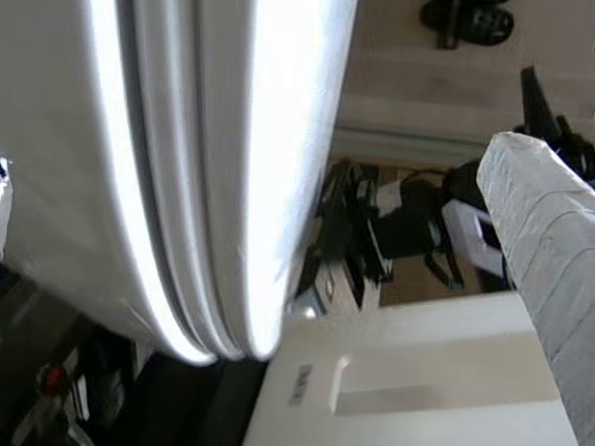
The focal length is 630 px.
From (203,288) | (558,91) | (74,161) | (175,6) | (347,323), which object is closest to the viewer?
(175,6)

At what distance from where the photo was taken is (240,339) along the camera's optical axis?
27.9 cm

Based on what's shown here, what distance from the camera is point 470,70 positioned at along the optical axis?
1724 mm

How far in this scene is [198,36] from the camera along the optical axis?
164 mm

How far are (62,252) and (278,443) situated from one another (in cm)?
23.6

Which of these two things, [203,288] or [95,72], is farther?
[203,288]

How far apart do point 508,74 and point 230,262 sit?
1.645 meters

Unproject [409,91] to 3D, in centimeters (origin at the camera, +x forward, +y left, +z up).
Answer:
(176.6, -29.9, 36.0)

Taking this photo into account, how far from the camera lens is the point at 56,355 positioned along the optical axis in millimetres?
516

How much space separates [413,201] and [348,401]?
323 mm

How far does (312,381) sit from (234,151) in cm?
30.7

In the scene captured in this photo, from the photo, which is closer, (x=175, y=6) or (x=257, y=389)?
(x=175, y=6)

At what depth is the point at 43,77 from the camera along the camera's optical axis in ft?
0.570

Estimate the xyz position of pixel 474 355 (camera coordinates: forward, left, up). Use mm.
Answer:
(446, -115, -87)

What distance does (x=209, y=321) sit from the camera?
0.856 ft

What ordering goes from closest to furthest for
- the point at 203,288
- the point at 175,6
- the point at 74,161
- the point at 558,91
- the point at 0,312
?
the point at 175,6, the point at 74,161, the point at 203,288, the point at 0,312, the point at 558,91

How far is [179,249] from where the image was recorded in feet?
0.727

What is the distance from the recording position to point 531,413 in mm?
394

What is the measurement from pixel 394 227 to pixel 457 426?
0.330 metres

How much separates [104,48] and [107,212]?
63 millimetres

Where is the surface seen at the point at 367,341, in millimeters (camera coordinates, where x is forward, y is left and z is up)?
(487, -50, -87)

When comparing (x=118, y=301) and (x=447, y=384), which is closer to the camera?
(x=118, y=301)

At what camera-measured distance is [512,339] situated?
1.477ft
